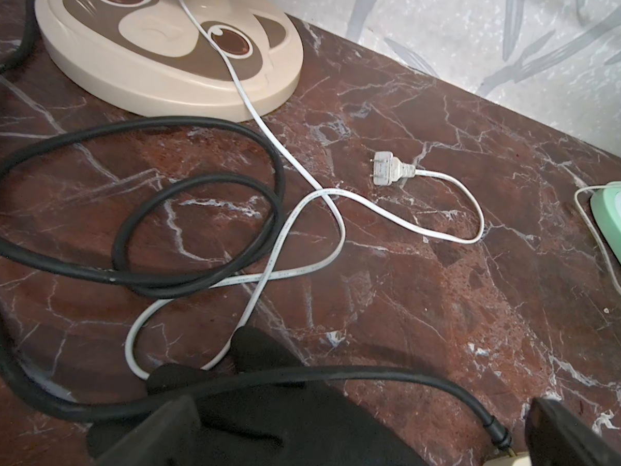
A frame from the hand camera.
gripper-frame in-plane gripper move to the black glove near (285,449): 1 inch to the left, 3 inches down
the black glove near (285,449) offset from the jaw tips along pointing direction: 2 inches
